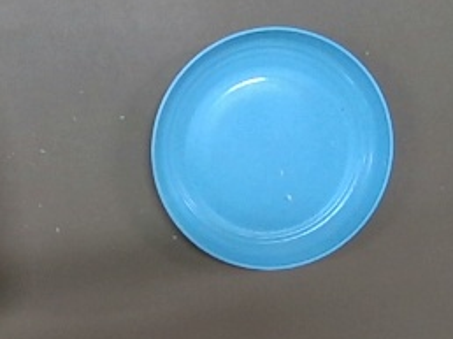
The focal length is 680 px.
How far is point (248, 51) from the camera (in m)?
0.551
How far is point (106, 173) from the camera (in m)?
0.577
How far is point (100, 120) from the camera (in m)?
0.571
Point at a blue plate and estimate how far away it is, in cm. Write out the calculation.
Location: (273, 127)
Opposite edges: (272, 27), (272, 269)
Size in pixels = 269 - 27 = 242 px
True size ~ 19.9 cm
Depth = focal length * true size / size in pixels = 680 * 19.9 / 242 = 55.9 cm
